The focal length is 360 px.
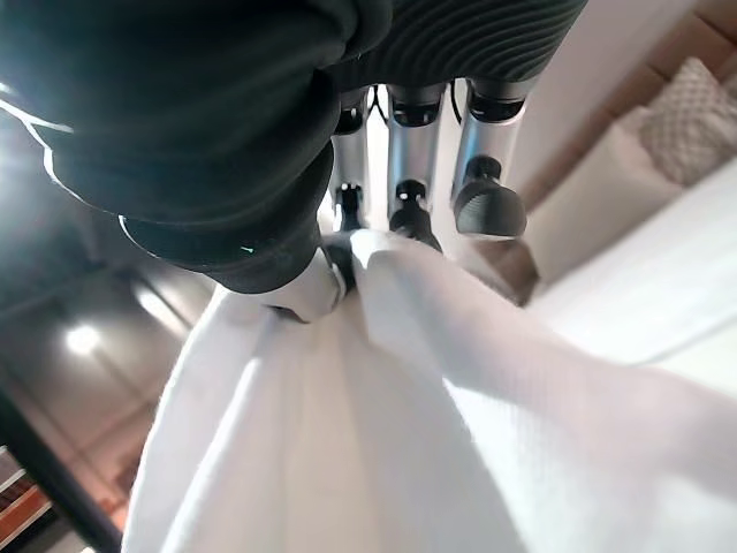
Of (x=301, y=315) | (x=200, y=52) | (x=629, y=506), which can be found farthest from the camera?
(x=301, y=315)

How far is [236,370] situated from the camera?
0.10 m

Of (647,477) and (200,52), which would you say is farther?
(647,477)

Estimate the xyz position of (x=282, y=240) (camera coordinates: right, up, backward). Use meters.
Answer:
(-0.014, 0.011, -0.074)

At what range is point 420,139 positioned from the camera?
0.14m

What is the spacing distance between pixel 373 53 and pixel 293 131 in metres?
0.04

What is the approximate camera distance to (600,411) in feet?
0.26

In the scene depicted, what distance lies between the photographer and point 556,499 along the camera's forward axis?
7.2 centimetres

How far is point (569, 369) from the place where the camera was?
8.0 cm

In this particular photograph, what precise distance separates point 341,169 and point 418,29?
0.07 m

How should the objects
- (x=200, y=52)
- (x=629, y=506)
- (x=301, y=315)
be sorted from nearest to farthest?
(x=200, y=52)
(x=629, y=506)
(x=301, y=315)

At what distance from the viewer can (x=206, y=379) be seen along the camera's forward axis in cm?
9.9

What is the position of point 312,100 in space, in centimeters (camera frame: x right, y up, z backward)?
(-0.7, 3.3, -6.2)

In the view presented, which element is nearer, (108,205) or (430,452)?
(108,205)

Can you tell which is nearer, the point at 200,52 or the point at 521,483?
the point at 200,52

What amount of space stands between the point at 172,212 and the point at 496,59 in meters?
0.08

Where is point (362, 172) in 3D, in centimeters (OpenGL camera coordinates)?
(0.5, 5.2, -15.8)

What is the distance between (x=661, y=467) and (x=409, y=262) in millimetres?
75

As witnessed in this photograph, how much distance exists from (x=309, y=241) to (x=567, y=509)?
0.08 meters

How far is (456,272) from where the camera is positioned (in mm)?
95

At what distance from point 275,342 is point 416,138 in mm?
92

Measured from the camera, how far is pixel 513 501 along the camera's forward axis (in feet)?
0.24

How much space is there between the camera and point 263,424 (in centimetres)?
8.9
